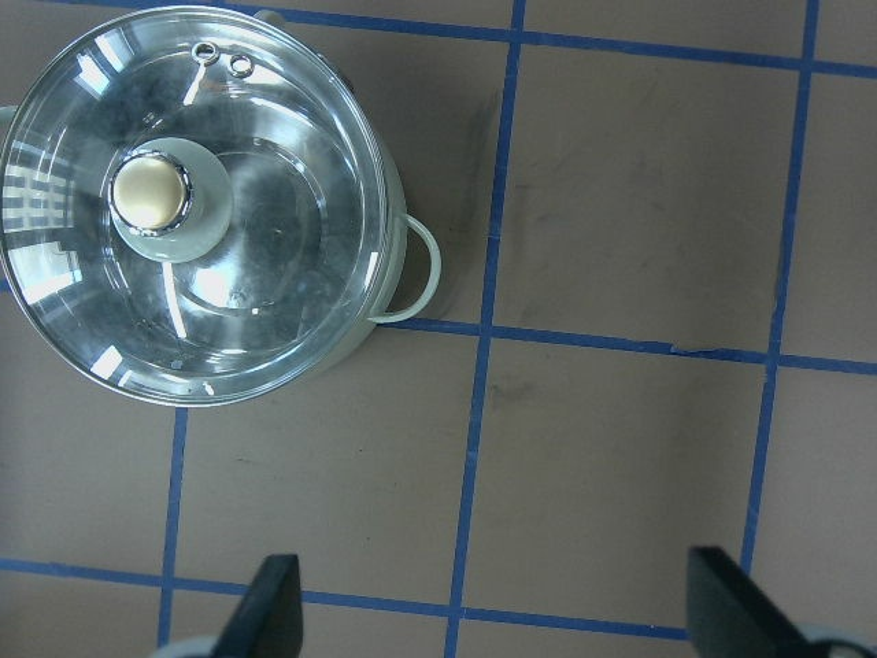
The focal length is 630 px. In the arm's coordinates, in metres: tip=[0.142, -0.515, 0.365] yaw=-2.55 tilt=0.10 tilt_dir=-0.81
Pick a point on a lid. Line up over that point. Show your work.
Lid: at (193, 236)
Spot straight below the gripper: (465, 399)
Error right in the image ≈ -0.147 m
Error up in the image ≈ 0.112 m
Image right, in the arm's axes = (cos(yaw), sin(yaw)) = (cos(-2.55), sin(-2.55)) = (-0.830, -0.558)
Image up, in the arm's axes = (-sin(yaw), cos(yaw)) = (0.558, -0.830)
Move = error right * image right + error up * image up = -0.147 * (-0.830, -0.558) + 0.112 * (0.558, -0.830) = (0.185, -0.011) m
Target = tip + move = (0.142, -0.515) + (0.185, -0.011) = (0.327, -0.526) m
Distance to move = sqrt(0.185^2 + (-0.011)^2) = 0.185 m
Lined up to begin with (within 0.02 m)? 0.185 >= 0.02, so no
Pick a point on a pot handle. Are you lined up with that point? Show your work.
Pot handle: at (398, 315)
Spot straight below the gripper: (465, 399)
Error right in the image ≈ -0.050 m
Error up in the image ≈ 0.070 m
Image right, in the arm's axes = (cos(yaw), sin(yaw)) = (cos(-2.55), sin(-2.55)) = (-0.830, -0.558)
Image up, in the arm's axes = (-sin(yaw), cos(yaw)) = (0.558, -0.830)
Move = error right * image right + error up * image up = -0.050 * (-0.830, -0.558) + 0.070 * (0.558, -0.830) = (0.081, -0.030) m
Target = tip + move = (0.142, -0.515) + (0.081, -0.030) = (0.223, -0.545) m
Distance to move = sqrt(0.081^2 + (-0.030)^2) = 0.086 m
Lined up (within 0.02 m)? 0.086 >= 0.02, so no
